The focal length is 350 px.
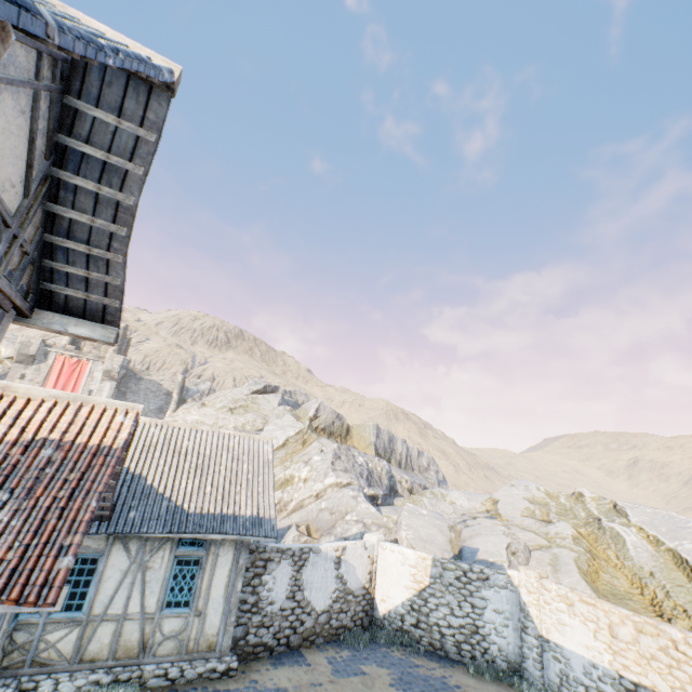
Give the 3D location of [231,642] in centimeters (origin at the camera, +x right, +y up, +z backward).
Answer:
(-329, -856, -998)

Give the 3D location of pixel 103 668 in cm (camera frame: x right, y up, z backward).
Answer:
(-586, -780, -836)

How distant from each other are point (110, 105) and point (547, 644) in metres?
16.6

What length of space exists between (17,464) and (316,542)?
15.9 meters

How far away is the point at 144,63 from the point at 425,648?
16.9 metres

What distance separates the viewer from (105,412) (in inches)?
294

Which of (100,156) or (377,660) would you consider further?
(377,660)

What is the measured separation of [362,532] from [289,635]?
739 centimetres

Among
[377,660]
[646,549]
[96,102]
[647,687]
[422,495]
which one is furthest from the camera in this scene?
[422,495]

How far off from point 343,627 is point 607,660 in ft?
26.3

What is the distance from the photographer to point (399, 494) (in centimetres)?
3027

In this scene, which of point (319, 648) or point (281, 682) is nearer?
point (281, 682)

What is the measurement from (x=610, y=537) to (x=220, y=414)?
3650 centimetres

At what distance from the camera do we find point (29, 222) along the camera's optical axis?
421cm

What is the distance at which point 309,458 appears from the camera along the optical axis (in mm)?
27062

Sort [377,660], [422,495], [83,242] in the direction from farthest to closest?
[422,495] → [377,660] → [83,242]

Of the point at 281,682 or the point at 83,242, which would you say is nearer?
the point at 83,242

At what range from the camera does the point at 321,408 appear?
36656 mm

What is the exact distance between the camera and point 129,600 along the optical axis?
350 inches

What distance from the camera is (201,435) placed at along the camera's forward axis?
12.3 meters

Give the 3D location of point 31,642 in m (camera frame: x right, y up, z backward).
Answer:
(-7.24, -6.84, -7.97)

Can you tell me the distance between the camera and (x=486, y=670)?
37.3 ft

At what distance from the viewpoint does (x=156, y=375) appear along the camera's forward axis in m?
42.8
